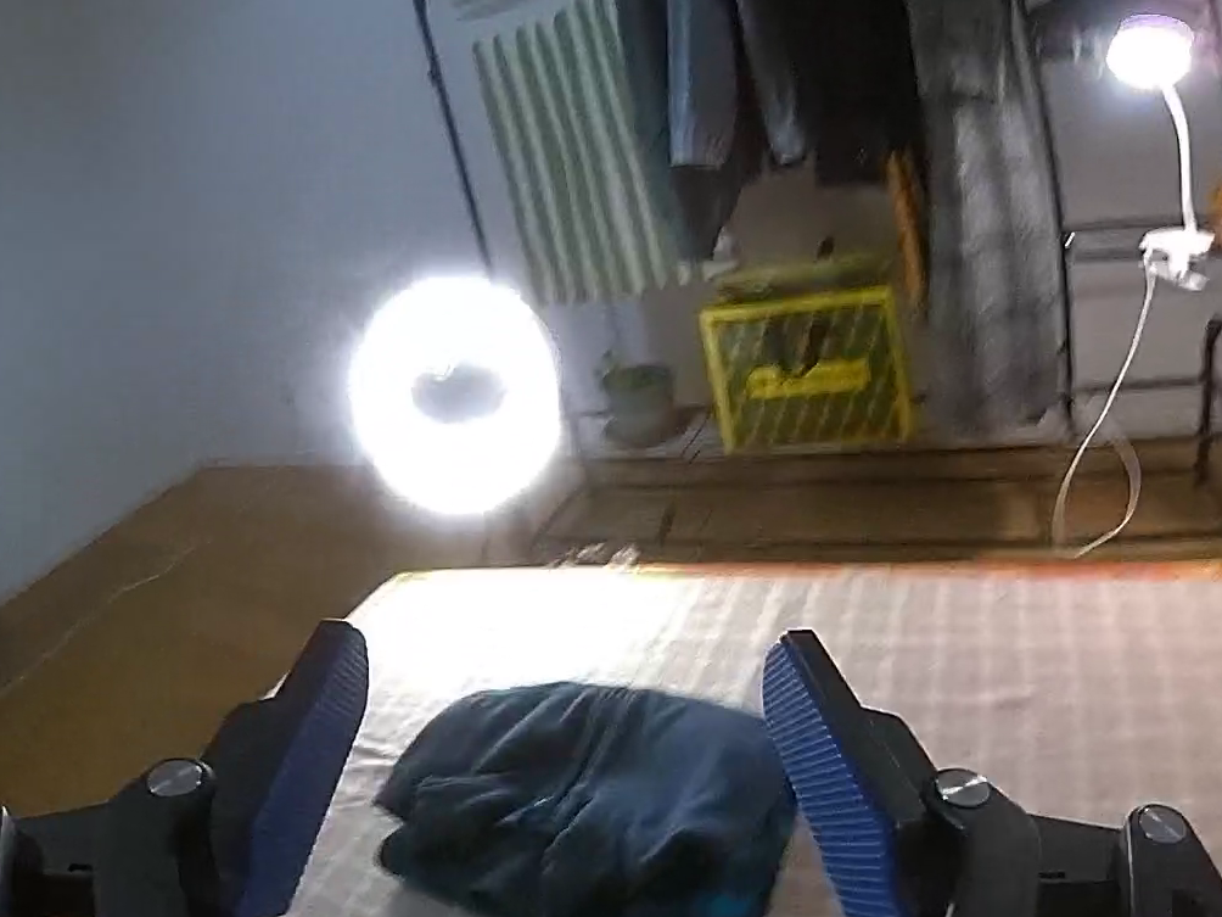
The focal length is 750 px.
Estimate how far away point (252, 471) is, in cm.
274.2
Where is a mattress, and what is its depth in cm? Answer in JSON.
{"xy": [1096, 683], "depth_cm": 51.7}
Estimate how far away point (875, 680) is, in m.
0.629
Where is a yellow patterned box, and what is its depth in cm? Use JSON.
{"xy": [811, 374], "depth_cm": 121.4}
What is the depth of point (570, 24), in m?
1.206
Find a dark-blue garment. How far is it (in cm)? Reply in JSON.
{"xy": [597, 806], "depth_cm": 49.5}
